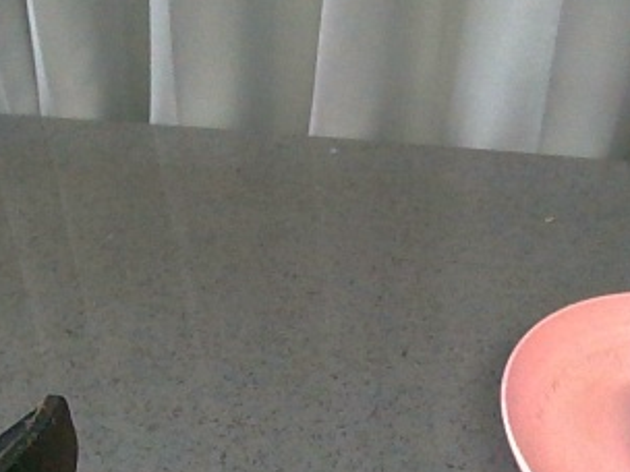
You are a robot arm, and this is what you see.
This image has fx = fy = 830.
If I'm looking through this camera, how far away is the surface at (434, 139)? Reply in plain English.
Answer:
It's 0.768 m away.
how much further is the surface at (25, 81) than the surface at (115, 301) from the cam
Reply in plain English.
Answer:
Roughly 0.248 m.
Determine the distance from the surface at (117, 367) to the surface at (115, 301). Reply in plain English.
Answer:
0.071 m or so.
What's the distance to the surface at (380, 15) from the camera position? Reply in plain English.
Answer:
Depth: 0.690 m.
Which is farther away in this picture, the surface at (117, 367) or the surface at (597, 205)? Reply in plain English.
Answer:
That would be the surface at (597, 205).
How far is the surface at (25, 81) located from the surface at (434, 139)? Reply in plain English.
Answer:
Estimated: 0.391 m.
